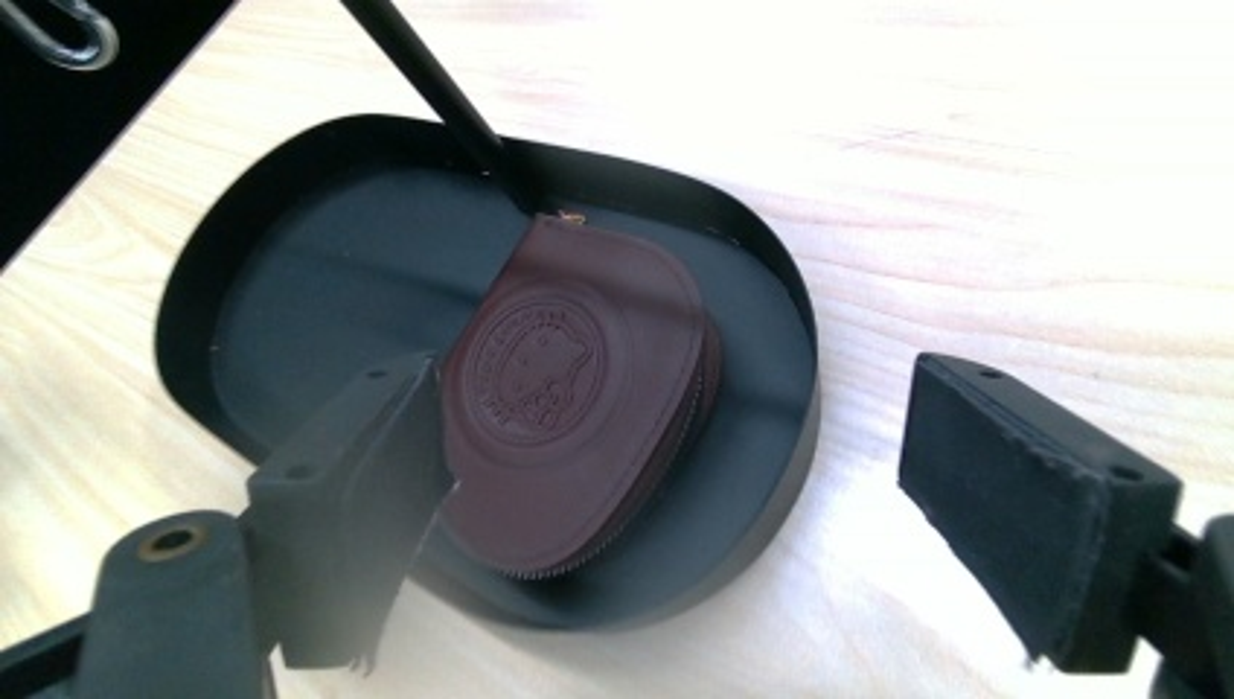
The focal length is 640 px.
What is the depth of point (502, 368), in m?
0.20
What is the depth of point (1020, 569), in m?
0.07
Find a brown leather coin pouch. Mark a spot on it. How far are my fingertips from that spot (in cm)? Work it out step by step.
Where the fingertips would meet: pixel (666, 385), depth ≈ 11.2 cm
Brown leather coin pouch: pixel (574, 394), depth ≈ 18.7 cm
Ahead = object depth − fingertip depth = 18.7 − 11.2 = 7.5 cm
Right of the fingertips ≈ -2.1 cm
Down from the fingertips ≈ 0.7 cm
Straight-line distance = √(ahead² + right² + down²) = √(7.5² + (-2.1)² + 0.7²) = 7.8 cm
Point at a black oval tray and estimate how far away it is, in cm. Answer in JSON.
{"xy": [275, 307], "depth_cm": 30.0}
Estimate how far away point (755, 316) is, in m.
0.21
